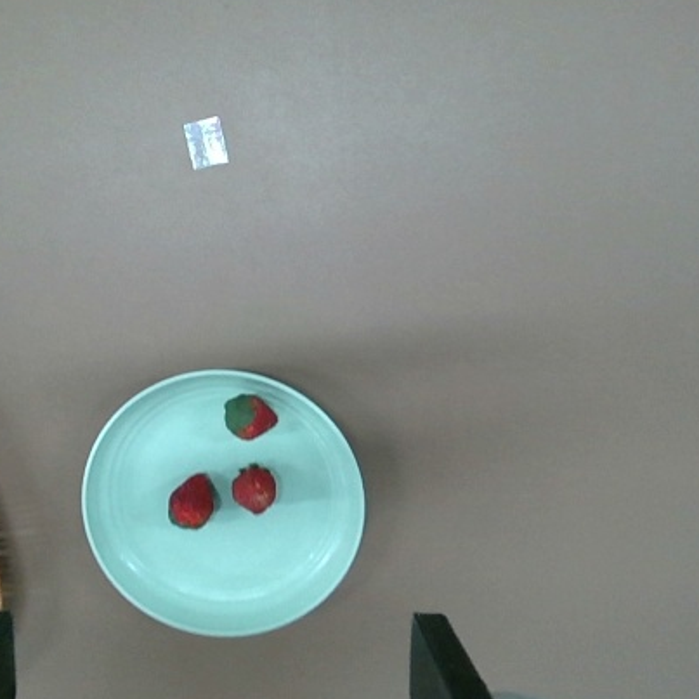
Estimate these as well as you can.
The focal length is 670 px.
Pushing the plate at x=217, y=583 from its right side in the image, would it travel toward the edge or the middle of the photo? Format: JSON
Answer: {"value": "the edge"}
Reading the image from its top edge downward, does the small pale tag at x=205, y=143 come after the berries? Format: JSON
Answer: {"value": "no"}
